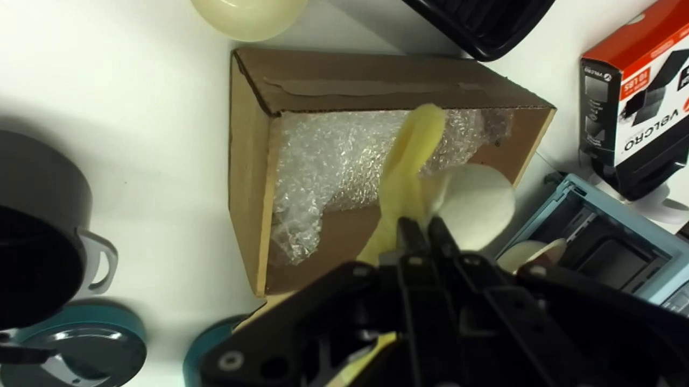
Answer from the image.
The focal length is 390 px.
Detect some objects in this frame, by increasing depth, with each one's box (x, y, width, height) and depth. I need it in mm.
1. white round object: [433, 164, 82, 88]; 175 mm
2. cardboard box: [229, 48, 326, 248]; 248 mm
3. dark gray pot: [0, 121, 118, 208]; 289 mm
4. clear bubble wrap: [271, 109, 243, 156]; 368 mm
5. black plastic tray: [404, 0, 150, 61]; 382 mm
6. cardboard box: [580, 0, 109, 200]; 445 mm
7. white round object: [630, 199, 59, 26]; 660 mm

